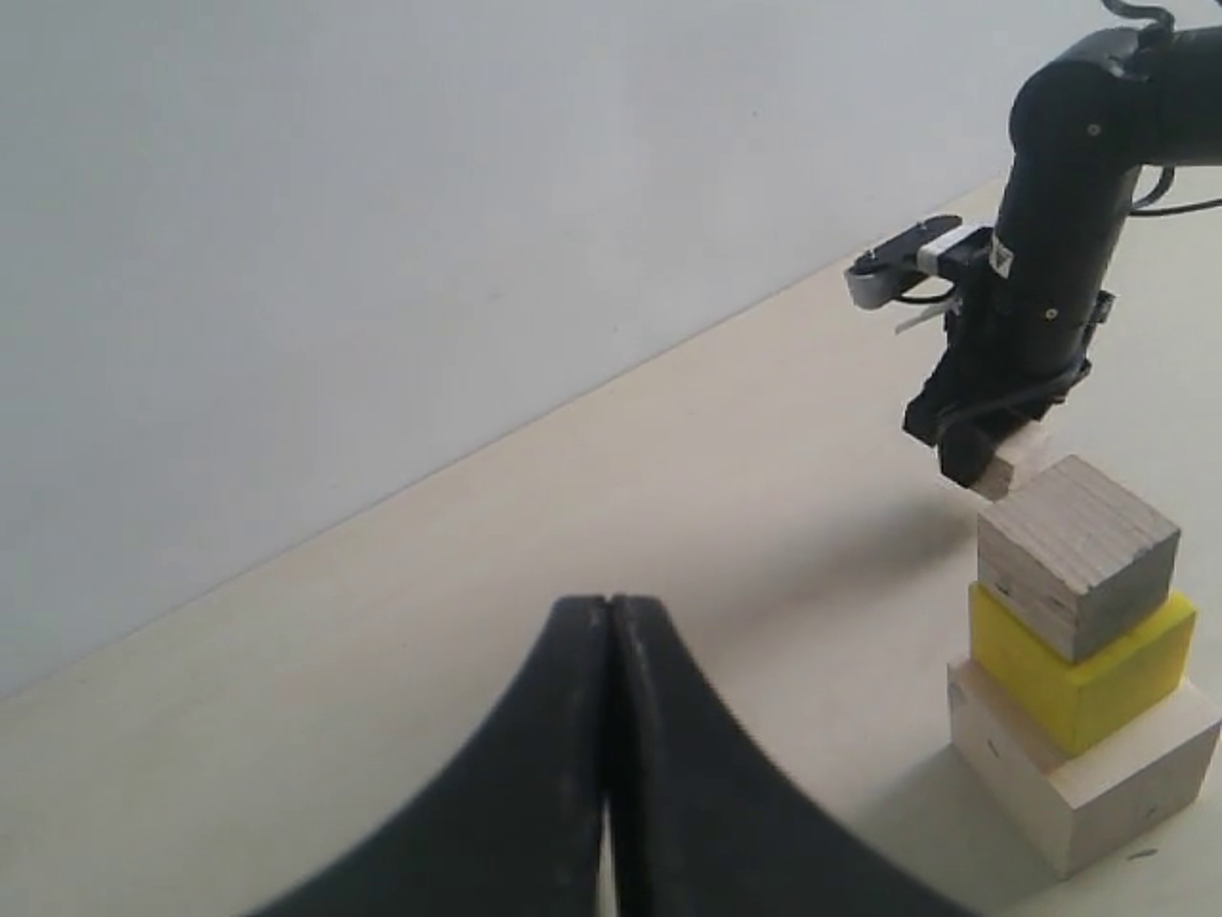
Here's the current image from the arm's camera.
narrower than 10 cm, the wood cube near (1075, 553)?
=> yes
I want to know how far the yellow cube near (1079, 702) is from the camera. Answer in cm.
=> 37.1 cm
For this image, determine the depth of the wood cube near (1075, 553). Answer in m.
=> 0.347 m
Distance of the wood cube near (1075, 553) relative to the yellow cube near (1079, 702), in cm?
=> 6.7 cm
